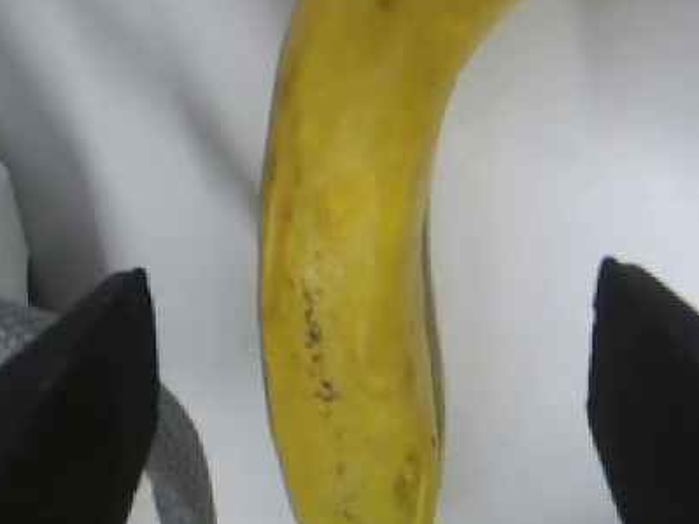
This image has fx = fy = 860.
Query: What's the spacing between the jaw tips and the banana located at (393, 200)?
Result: about 45 millimeters
